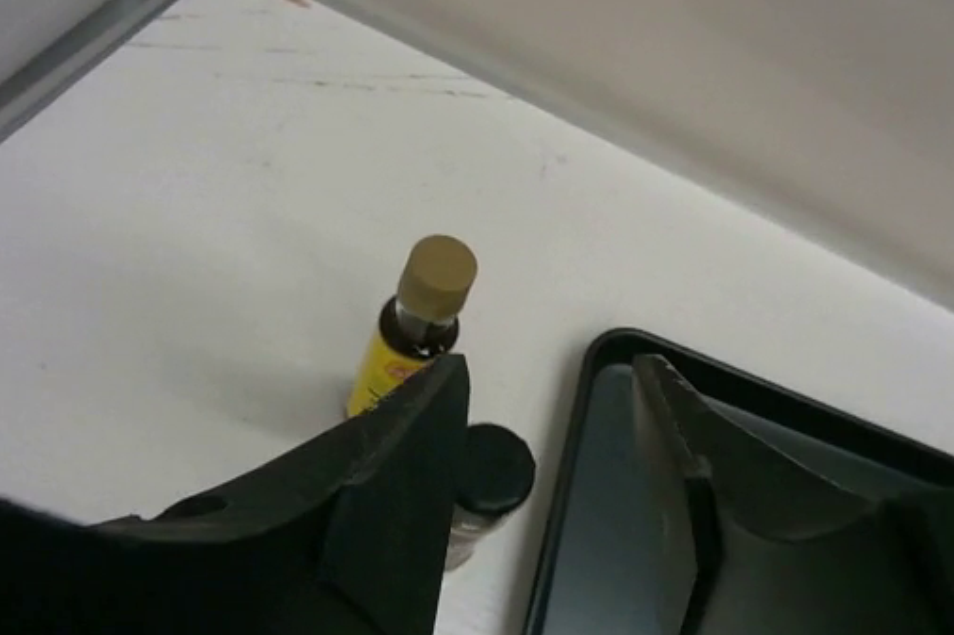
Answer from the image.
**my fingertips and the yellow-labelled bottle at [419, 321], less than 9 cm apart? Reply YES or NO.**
NO

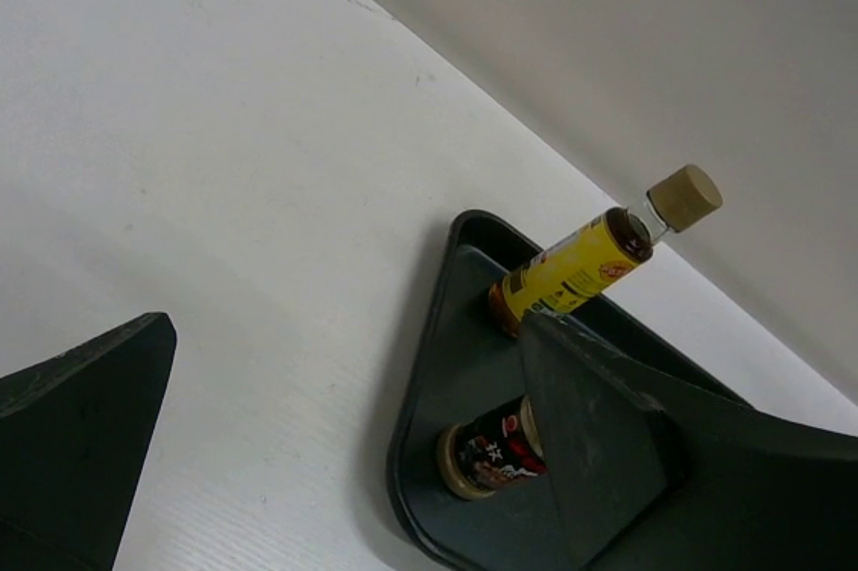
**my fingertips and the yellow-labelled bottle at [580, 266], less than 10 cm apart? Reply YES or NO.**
NO

